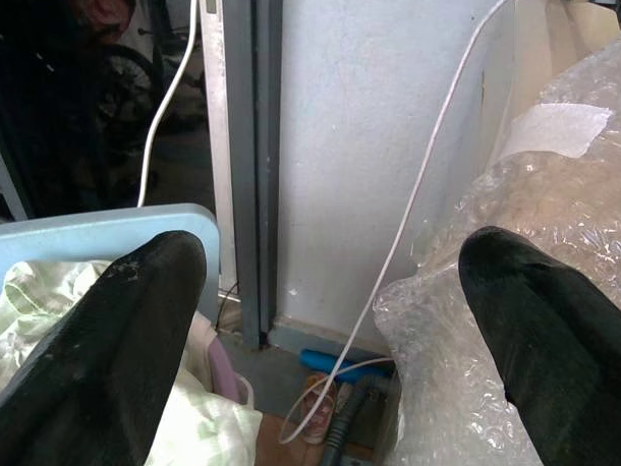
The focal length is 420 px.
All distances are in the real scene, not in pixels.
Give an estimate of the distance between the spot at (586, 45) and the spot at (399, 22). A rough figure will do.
0.32 meters.
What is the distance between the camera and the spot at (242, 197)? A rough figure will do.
0.79 meters.
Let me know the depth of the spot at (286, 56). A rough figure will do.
0.67 meters.
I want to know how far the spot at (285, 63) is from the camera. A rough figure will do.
0.67 meters.
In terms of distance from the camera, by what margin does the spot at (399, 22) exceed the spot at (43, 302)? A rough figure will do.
0.26 meters.
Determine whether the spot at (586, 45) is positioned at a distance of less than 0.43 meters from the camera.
Yes.
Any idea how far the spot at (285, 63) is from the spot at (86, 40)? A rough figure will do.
0.51 meters.
